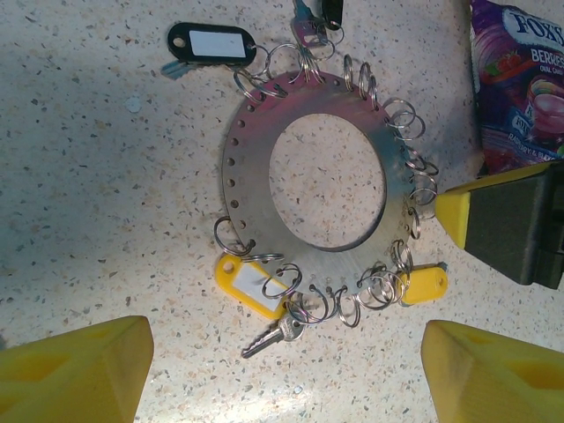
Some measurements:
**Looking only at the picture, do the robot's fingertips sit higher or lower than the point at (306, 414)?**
higher

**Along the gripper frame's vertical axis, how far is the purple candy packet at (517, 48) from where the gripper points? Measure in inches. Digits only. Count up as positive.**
2.6

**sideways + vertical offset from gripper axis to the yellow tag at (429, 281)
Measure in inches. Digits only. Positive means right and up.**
4.0, -3.2

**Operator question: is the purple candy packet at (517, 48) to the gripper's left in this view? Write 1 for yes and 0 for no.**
0

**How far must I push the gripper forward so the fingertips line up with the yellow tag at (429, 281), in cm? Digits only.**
12.6

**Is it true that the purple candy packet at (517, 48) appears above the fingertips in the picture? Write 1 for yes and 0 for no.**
1

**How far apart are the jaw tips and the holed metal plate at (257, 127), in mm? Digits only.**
132

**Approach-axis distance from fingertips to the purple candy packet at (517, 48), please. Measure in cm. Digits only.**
23.6

